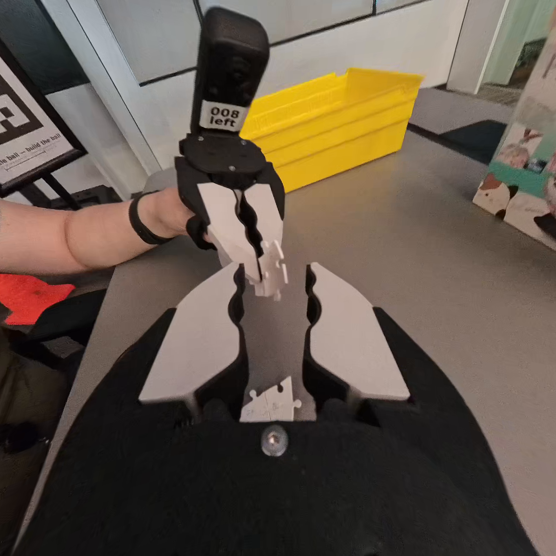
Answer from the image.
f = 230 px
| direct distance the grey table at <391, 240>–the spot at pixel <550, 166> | 14.1 centimetres |
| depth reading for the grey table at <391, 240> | 28.1 centimetres |
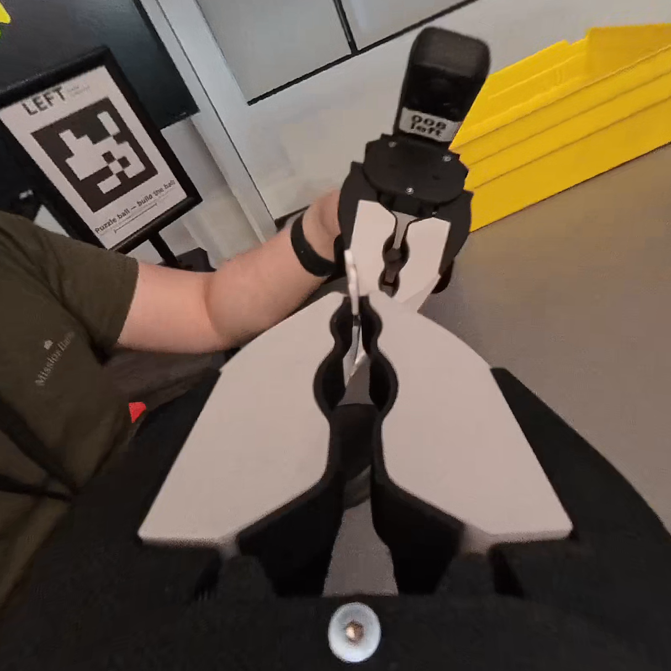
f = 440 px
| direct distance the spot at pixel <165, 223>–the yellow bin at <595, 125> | 79.7 centimetres |
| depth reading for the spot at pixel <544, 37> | 246.9 centimetres |
